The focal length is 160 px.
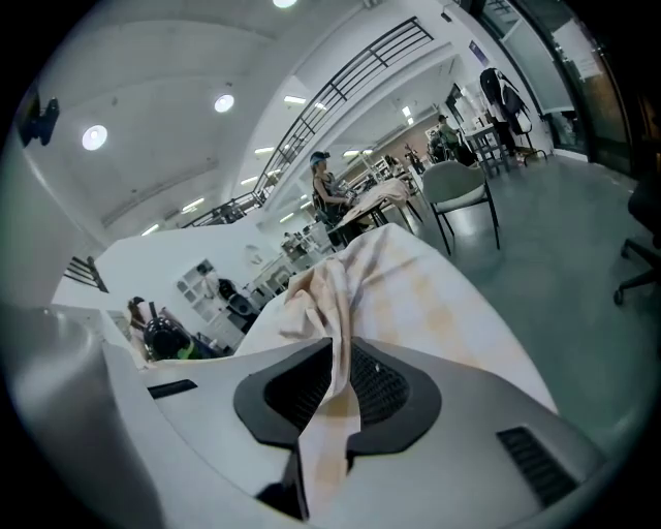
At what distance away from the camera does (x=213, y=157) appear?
15.405 ft

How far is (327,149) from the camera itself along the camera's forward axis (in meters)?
3.760

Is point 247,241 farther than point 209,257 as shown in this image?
Yes

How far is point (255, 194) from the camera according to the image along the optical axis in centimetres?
611.7

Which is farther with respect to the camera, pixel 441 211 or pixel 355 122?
pixel 355 122

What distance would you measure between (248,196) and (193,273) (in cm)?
465.1

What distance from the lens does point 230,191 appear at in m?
6.639

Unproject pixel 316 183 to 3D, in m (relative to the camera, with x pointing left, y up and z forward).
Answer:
(0.286, 1.065, 1.901)

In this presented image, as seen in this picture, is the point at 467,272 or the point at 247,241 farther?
the point at 247,241

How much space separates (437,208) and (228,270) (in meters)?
4.150

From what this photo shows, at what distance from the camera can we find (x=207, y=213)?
4.485 metres

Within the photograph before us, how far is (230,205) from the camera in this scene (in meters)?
5.330

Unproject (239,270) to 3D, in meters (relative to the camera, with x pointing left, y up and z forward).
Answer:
(2.481, -0.142, 3.514)

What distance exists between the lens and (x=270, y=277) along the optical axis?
12.371 ft

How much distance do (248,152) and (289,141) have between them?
2208mm

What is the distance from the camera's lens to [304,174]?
4452 millimetres

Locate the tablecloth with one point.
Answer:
(336, 309)

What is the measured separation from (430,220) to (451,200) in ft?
3.996
